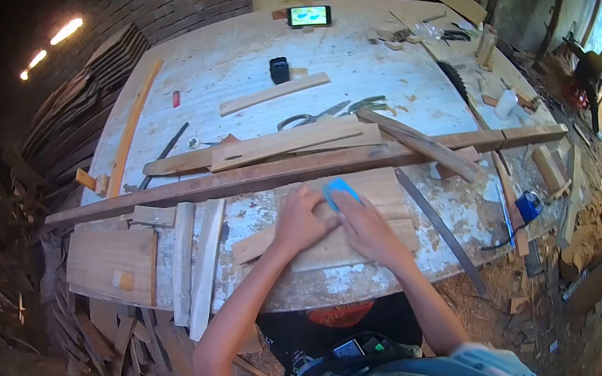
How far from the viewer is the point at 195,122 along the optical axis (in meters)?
0.59

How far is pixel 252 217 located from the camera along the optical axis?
45.0 centimetres

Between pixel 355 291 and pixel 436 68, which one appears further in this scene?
pixel 436 68

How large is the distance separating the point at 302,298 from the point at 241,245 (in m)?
0.14

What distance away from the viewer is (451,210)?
1.292 feet

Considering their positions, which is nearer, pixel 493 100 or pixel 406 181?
pixel 406 181

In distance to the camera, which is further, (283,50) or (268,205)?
(283,50)

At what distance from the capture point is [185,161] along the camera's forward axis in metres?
0.49

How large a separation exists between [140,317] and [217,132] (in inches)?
45.87

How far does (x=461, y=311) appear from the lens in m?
0.93

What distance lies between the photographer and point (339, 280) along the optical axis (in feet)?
1.24

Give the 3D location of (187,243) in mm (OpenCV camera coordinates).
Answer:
(-232, 113, 434)

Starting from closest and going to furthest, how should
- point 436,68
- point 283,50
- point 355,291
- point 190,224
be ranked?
point 355,291 < point 190,224 < point 436,68 < point 283,50

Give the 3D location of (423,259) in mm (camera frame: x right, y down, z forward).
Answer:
(217, 127, 366)

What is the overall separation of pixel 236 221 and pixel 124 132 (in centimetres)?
53.7

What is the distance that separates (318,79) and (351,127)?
9.91 inches

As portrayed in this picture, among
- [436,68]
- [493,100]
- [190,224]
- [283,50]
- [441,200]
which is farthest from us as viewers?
[283,50]

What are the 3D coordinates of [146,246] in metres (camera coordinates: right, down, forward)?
(-0.350, 0.131, 0.441)

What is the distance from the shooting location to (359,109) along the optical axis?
1.622ft

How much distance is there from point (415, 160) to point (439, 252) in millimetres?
205

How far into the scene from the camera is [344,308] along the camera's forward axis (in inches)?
41.52

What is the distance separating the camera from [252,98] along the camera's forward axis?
1.948ft

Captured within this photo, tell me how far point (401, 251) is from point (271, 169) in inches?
10.46
